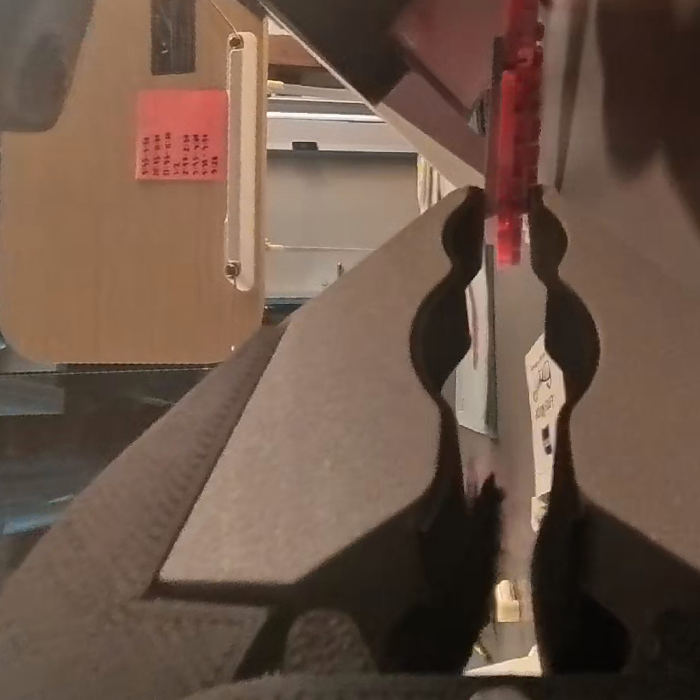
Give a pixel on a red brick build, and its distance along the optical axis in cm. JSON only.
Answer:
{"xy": [521, 67], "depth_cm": 14.0}

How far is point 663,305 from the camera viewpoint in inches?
3.60

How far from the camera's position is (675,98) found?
4.66 inches

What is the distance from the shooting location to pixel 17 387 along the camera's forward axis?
398.2 cm

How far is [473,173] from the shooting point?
197mm

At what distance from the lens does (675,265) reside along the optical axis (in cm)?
12.2

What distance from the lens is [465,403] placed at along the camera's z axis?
0.403 metres

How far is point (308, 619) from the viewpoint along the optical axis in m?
0.067

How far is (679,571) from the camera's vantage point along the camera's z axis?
6.2 centimetres
